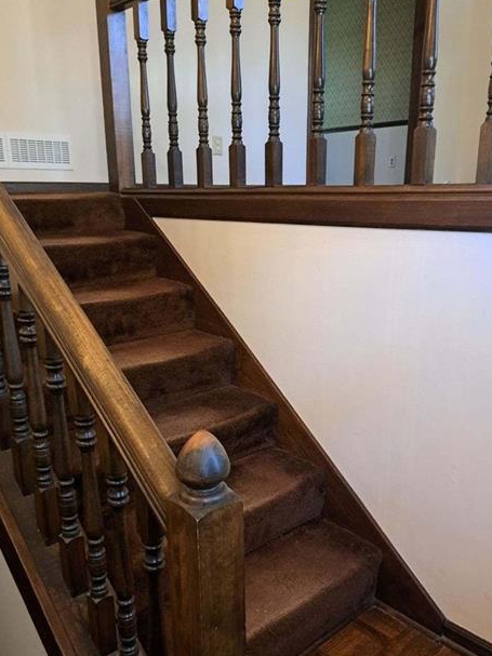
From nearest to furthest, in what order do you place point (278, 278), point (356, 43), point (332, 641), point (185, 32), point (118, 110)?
1. point (332, 641)
2. point (278, 278)
3. point (118, 110)
4. point (185, 32)
5. point (356, 43)

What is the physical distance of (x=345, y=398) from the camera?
1772 mm

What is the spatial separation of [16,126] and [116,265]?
37.0 inches

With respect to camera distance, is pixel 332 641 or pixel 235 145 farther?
pixel 235 145

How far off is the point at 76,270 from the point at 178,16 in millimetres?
1643

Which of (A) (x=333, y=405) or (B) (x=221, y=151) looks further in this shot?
(B) (x=221, y=151)

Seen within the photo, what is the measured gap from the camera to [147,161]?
2.43 m

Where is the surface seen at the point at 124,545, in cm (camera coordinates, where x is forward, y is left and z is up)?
(105, 24, -42)

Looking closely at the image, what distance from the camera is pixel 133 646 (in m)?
1.10

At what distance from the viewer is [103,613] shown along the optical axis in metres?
1.17

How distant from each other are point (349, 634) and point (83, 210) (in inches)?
77.0

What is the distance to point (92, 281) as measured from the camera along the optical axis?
7.42 ft

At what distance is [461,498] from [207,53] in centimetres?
262

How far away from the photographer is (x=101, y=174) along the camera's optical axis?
2.96m

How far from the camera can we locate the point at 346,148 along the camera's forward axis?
4577 millimetres

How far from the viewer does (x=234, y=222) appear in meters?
2.04

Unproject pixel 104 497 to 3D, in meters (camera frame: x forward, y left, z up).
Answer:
(1.39, 0.36, -0.44)

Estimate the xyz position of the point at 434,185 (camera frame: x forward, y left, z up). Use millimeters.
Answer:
(1463, -503, 380)

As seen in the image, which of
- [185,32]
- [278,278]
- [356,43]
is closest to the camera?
[278,278]

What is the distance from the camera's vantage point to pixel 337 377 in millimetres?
1786

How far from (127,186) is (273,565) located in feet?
5.72

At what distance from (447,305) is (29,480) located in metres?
1.19

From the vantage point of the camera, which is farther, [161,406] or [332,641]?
[161,406]
